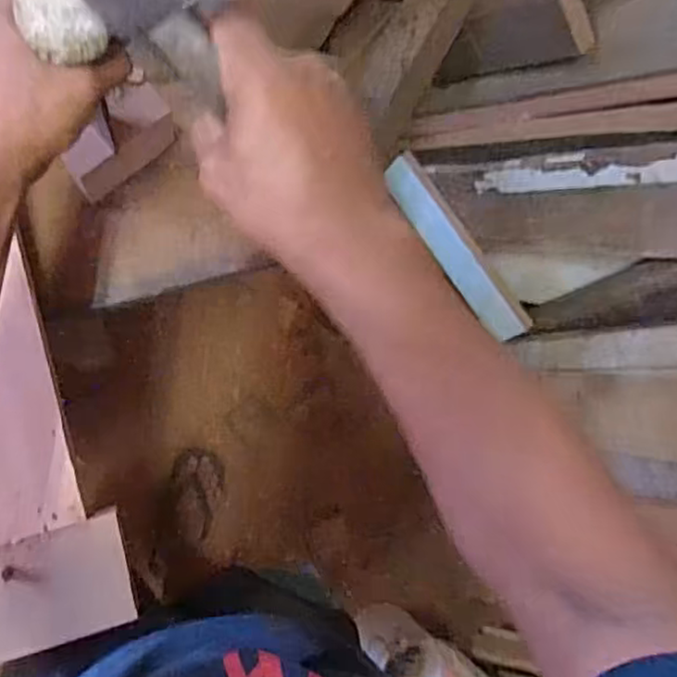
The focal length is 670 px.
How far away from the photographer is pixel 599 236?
1.243 metres

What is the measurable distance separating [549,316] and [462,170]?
0.343m

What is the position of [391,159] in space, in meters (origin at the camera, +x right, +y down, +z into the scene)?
(0.098, -0.374, 1.428)

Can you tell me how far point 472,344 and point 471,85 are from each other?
1079mm

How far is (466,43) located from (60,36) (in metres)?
1.065

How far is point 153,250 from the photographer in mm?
681

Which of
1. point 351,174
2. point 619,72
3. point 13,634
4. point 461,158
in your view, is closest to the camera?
point 351,174

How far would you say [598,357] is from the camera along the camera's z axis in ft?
4.121

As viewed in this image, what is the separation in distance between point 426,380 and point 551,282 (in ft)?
3.601

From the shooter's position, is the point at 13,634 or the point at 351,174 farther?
the point at 13,634

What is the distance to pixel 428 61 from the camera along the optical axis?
1.324 metres

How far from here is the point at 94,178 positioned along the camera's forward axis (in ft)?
2.084

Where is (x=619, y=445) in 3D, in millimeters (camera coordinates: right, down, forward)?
(482, 186, 1262)

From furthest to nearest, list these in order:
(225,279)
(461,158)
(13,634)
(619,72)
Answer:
(461,158)
(619,72)
(225,279)
(13,634)

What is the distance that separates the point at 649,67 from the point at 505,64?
8.95 inches

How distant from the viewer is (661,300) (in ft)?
3.966

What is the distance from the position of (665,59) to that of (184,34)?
41.39 inches

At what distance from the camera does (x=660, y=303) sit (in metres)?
1.215

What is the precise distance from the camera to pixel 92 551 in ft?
1.872

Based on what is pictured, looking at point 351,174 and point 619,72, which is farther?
point 619,72

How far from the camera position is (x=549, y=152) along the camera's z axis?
1.205 meters

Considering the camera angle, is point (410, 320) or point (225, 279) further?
point (225, 279)

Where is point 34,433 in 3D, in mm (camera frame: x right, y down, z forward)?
(-272, 84, 568)
